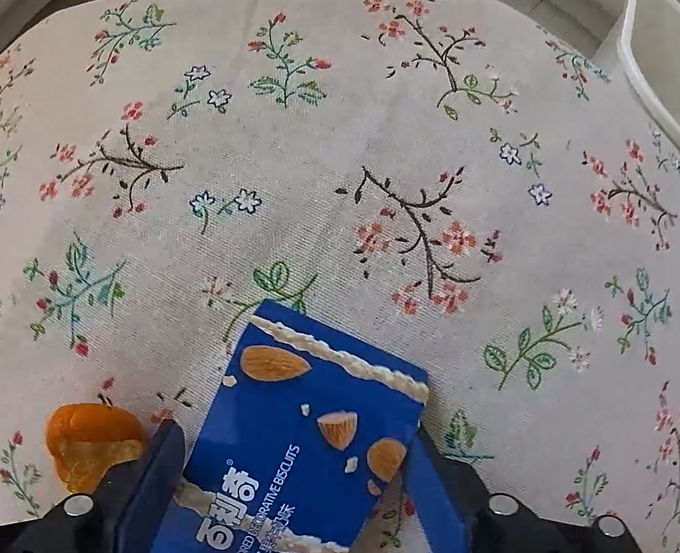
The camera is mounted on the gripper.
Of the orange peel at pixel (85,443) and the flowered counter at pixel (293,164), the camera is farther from the flowered counter.
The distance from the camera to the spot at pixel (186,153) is 4.4 in.
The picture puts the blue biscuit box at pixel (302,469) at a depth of 3.5 in.
